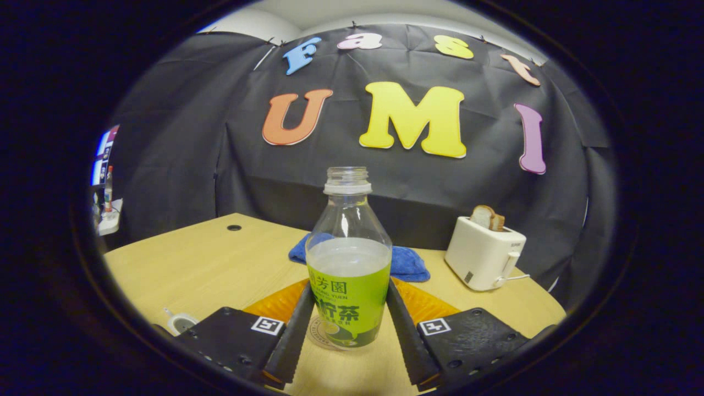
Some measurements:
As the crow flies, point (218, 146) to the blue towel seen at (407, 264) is 41.9 in.
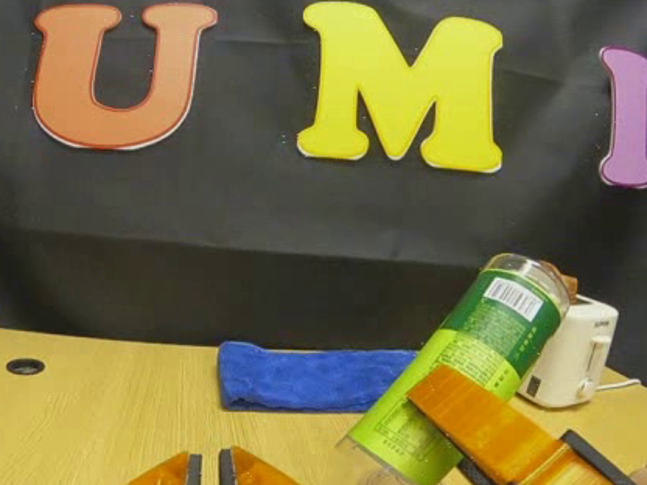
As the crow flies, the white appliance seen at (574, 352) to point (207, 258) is 21.3 in.
